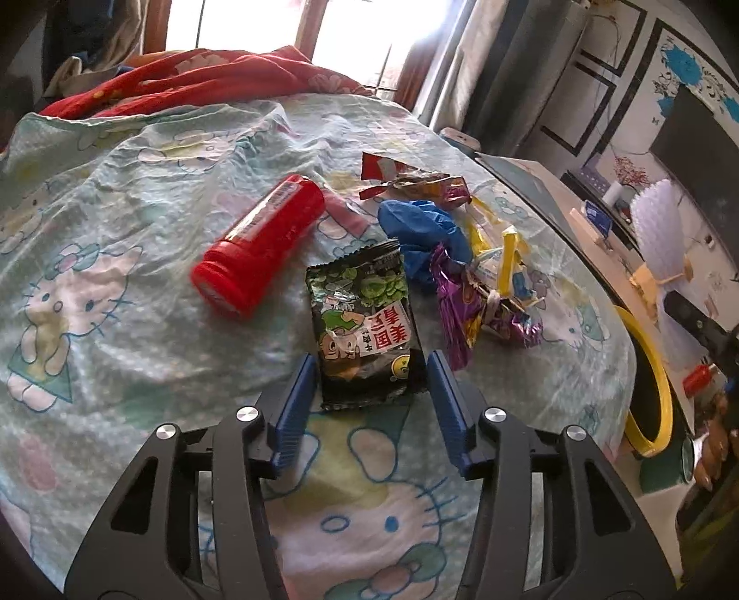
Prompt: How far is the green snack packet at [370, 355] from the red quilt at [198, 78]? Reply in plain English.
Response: About 42.5 cm apart.

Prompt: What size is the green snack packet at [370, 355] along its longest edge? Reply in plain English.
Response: Somewhere around 6.9 cm.

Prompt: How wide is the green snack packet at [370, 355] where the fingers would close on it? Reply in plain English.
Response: roughly 4.2 cm

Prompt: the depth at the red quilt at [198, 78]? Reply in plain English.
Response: Approximately 25.3 cm.

